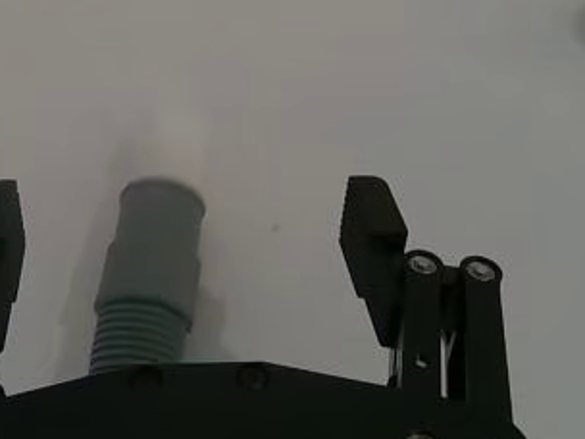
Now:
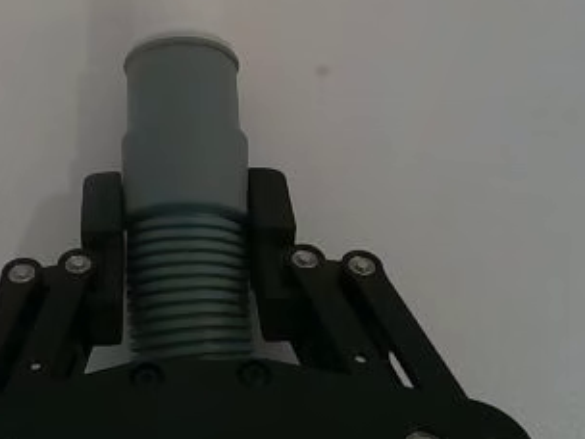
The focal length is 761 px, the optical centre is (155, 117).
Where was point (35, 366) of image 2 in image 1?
on the gripper
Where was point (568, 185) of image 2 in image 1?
hidden
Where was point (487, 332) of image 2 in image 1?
out of view
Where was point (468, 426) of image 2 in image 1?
on the gripper
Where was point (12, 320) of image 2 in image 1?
on the gripper
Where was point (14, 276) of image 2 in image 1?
on the gripper
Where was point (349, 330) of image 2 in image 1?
on the gripper
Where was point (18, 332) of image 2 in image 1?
on the gripper
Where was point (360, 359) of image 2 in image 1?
on the gripper
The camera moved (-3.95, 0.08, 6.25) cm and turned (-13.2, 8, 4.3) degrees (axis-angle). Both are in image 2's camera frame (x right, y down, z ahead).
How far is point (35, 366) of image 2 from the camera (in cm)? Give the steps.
Same point in image 1: it moves with the camera, so can't triangulate
Estimated depth ≈ 11.5 cm
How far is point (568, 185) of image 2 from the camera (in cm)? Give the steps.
Same point in image 1: hidden, so can't triangulate
Estimated depth ≈ 16.1 cm
